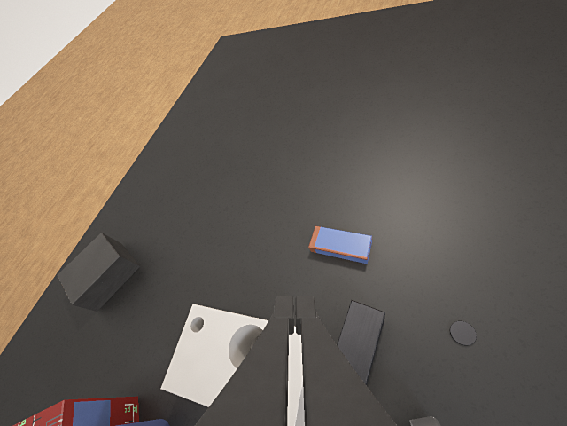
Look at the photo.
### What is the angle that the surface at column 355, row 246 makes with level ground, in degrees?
0

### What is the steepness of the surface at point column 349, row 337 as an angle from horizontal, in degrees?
0

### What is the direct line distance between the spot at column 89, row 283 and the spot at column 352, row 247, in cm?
30.0

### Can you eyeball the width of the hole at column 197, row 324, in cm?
1.3

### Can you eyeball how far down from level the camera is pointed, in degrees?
54

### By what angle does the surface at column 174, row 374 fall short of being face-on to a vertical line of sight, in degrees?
0

